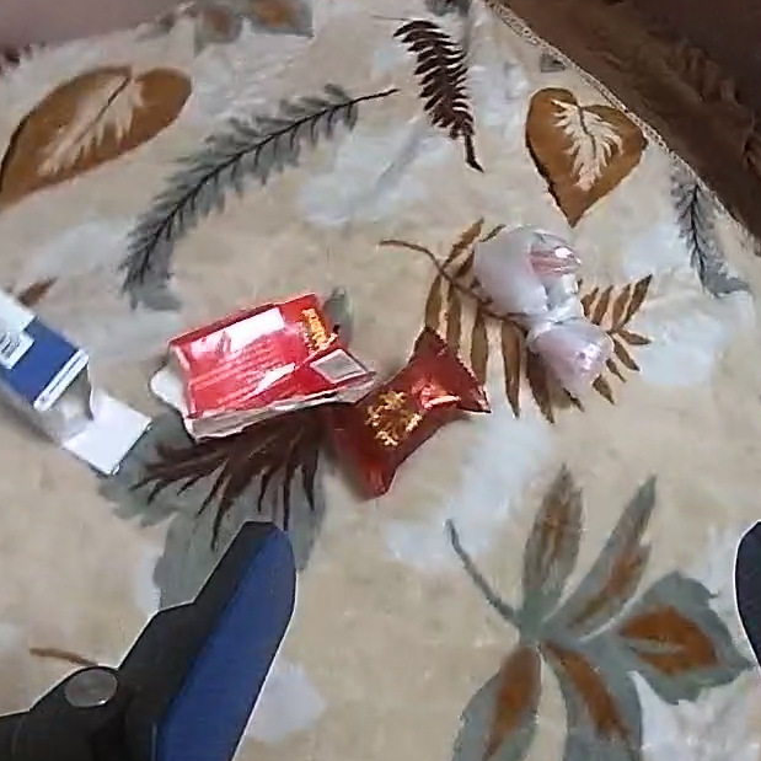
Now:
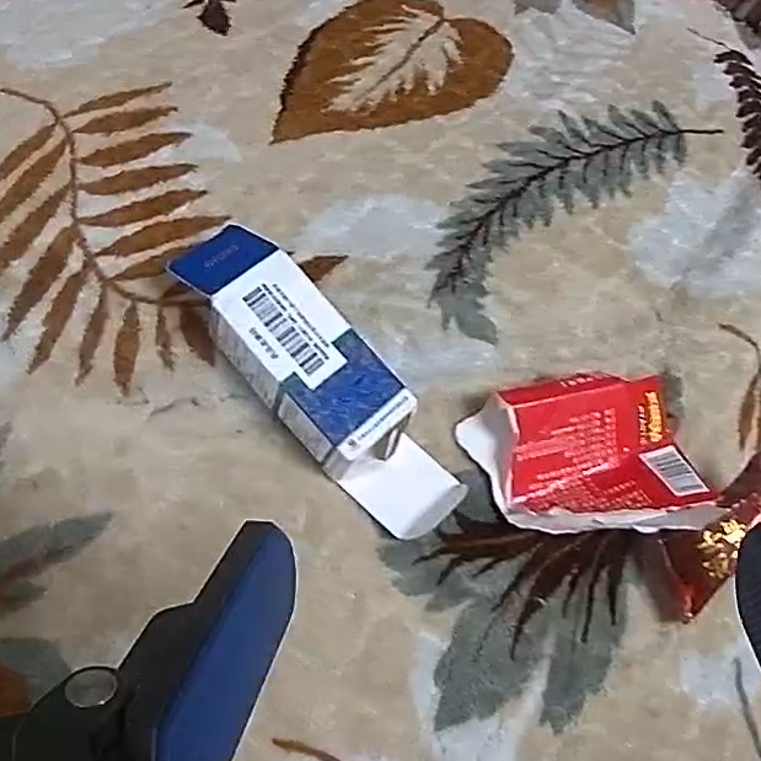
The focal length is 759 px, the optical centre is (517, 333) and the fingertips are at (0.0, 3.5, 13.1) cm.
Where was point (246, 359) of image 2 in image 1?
out of view
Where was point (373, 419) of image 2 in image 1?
[57, 378]
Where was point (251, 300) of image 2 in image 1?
out of view
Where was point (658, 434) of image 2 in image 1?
[324, 343]
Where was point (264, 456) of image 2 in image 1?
[6, 436]
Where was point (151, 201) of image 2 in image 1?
out of view
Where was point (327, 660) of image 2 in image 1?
[68, 580]
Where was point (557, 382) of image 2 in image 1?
[218, 321]
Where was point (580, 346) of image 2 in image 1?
[255, 293]
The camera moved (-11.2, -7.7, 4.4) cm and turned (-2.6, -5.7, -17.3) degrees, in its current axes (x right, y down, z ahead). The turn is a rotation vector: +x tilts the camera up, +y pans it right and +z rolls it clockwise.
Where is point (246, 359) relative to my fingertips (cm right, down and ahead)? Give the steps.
In image 1: out of view, so can't triangulate
Depth ≈ 25.4 cm
Right of the camera ≈ -9.5 cm
Down from the camera ≈ 0.9 cm
From the fingertips = (right, down, depth) - fingertips = (-9.5, 0.9, 25.4) - (0.0, 3.5, 13.1) = (-9.5, -2.6, 12.3) cm
Between the fingers? no
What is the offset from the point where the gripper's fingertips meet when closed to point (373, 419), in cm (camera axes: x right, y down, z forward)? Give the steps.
In image 1: (57, 378)
Lens distortion: too large to triangulate
Depth ≈ 25.2 cm
Right of the camera = (x - centre x) · depth / focal length = (373 - 517) · 25.2 / 759 = -4.8 cm
Down from the camera = (y - centre y) · depth / focal length = (419 - 333) · 25.2 / 759 = 2.9 cm
From the fingertips = (right, down, depth) - fingertips = (-4.8, 2.9, 25.2) - (0.0, 3.5, 13.1) = (-4.8, -0.6, 12.1) cm
Between the fingers? no
